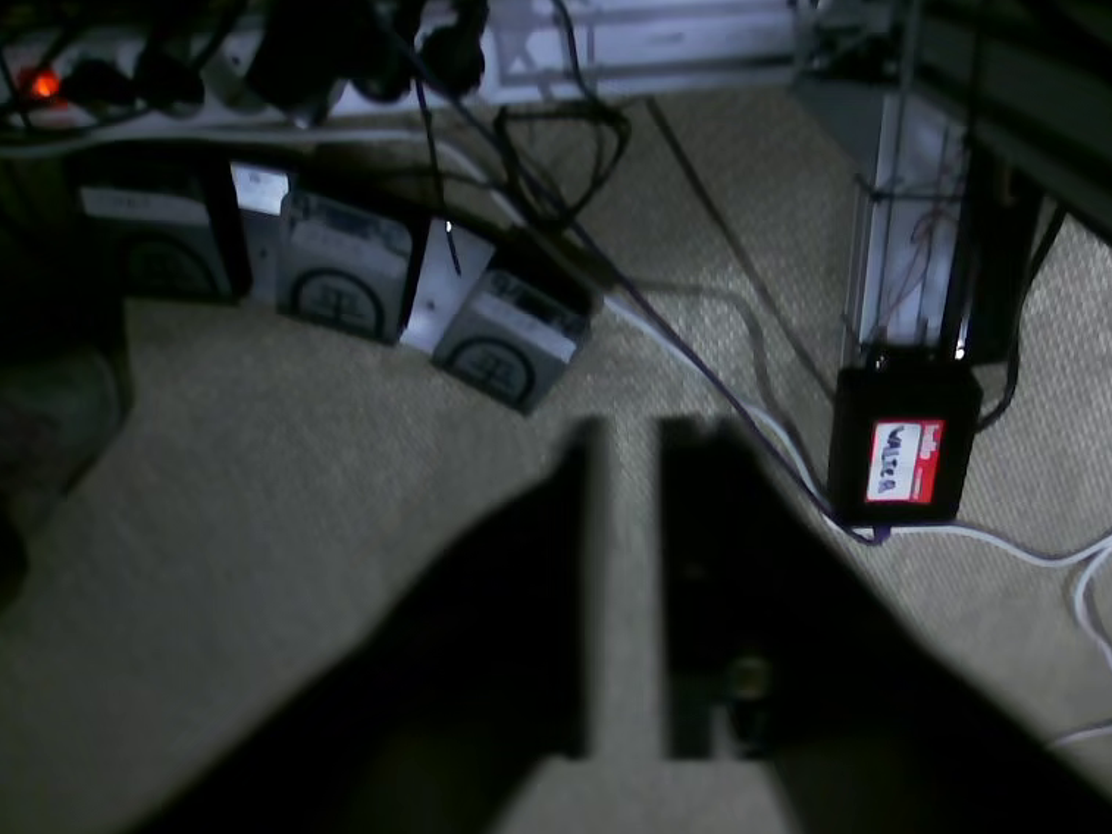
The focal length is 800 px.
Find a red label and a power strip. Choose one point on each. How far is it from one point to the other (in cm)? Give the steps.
Red label: at (905, 460), depth ≈ 59.3 cm
Power strip: at (124, 55), depth ≈ 42.6 cm
Difference in the image plane ≈ 52.1 cm
Depth difference = 59.3 − 42.6 = 16.7 cm
Total distance = √(difference in the image plane² + depth difference²) = √(52.1² + 16.7²) = 54.7 cm
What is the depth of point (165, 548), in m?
0.789
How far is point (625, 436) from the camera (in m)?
0.697
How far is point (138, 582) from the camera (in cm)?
81.6
